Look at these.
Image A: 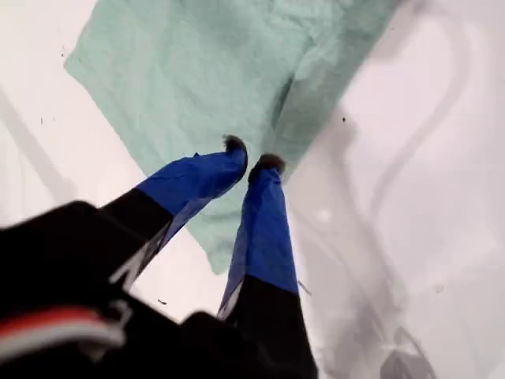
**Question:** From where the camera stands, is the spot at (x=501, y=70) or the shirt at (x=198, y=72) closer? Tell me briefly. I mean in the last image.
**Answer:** Closer: the spot at (x=501, y=70)

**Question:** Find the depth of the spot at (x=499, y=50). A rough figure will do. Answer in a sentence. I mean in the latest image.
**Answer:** It's about 21 centimetres away.

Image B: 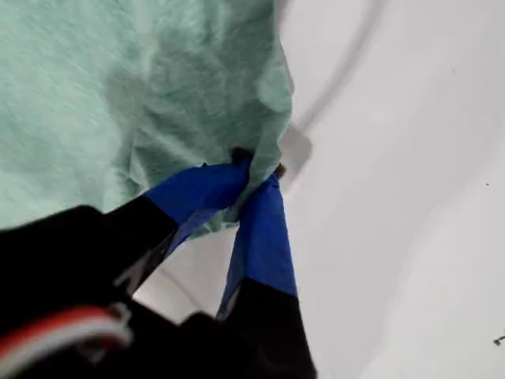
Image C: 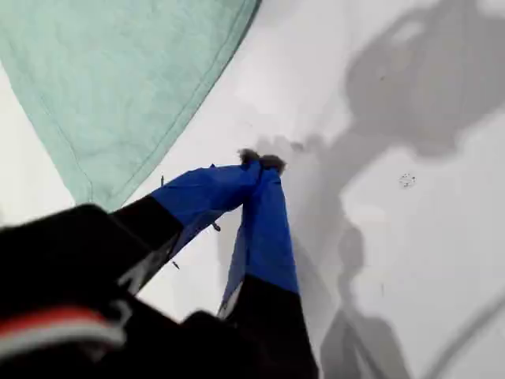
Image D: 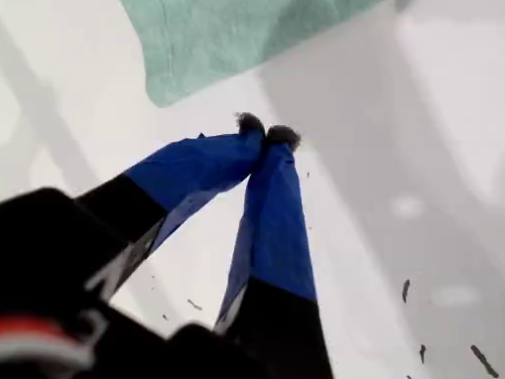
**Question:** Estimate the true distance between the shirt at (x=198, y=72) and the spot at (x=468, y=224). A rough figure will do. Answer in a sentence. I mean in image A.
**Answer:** It's about 22 centimetres.

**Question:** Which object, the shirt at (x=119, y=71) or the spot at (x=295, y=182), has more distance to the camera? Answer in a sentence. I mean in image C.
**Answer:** The more distant is the shirt at (x=119, y=71).

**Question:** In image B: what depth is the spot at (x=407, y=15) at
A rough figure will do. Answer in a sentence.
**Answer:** The depth is 15 centimetres.

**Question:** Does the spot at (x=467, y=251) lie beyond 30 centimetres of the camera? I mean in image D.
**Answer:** No.

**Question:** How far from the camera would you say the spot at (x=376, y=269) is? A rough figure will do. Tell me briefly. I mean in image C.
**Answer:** Close to 17 centimetres.

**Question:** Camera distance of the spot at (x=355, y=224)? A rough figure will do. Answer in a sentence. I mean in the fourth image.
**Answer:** It's about 21 centimetres away.

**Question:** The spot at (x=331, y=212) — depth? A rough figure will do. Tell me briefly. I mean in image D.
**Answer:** Close to 22 centimetres.

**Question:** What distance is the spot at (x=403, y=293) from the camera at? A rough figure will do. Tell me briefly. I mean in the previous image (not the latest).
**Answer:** About 17 centimetres from the camera.

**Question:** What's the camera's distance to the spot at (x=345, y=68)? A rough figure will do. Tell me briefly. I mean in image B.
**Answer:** Somewhere near 16 centimetres.

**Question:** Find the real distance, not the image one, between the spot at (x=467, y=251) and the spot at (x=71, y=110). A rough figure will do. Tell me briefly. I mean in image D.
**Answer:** Roughly 24 centimetres.

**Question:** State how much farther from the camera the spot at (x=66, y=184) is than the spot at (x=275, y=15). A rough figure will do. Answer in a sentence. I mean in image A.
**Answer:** The spot at (x=66, y=184) is farther by 17 centimetres.

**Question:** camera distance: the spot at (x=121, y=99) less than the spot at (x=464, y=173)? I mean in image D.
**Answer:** No.

